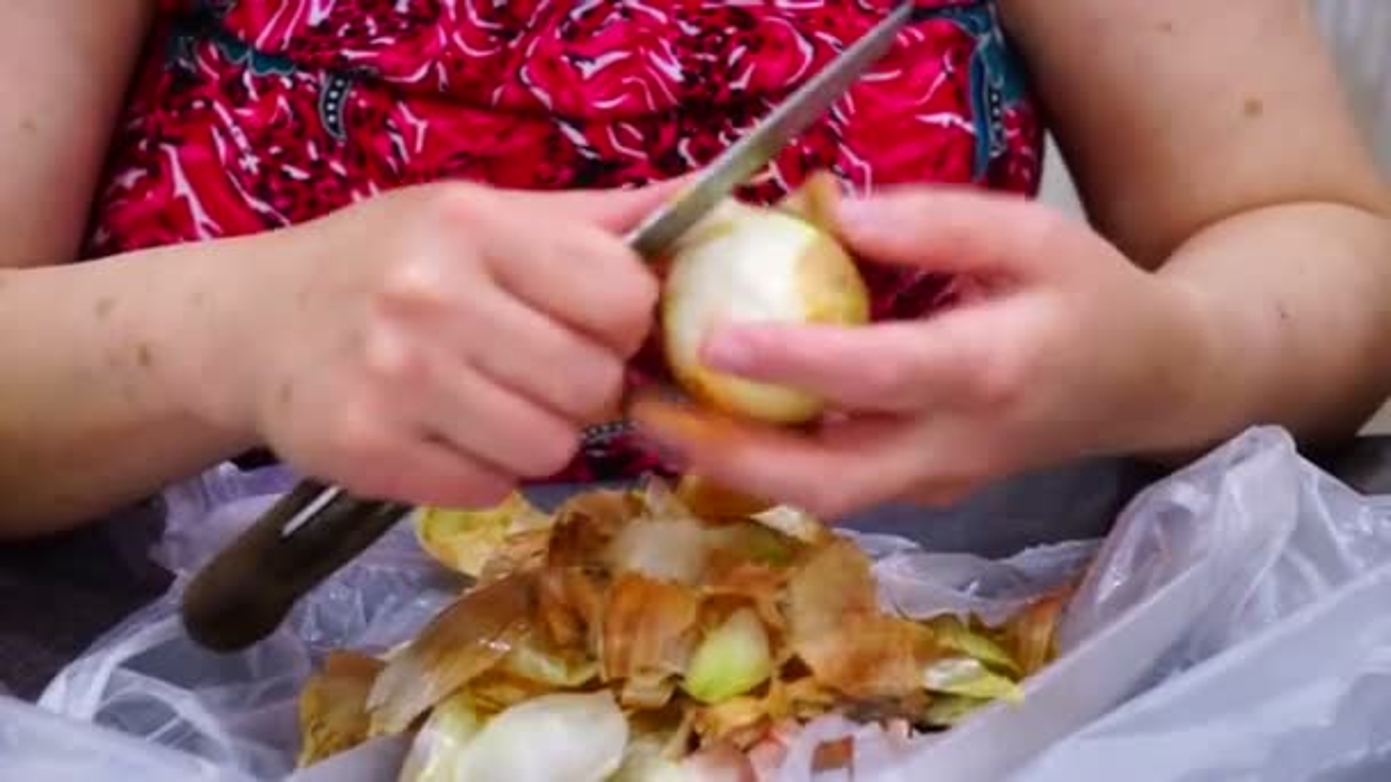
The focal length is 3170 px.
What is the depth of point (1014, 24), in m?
1.135
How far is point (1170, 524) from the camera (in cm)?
91.5
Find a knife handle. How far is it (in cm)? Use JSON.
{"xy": [280, 563], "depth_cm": 86.7}
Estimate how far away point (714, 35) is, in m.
1.072
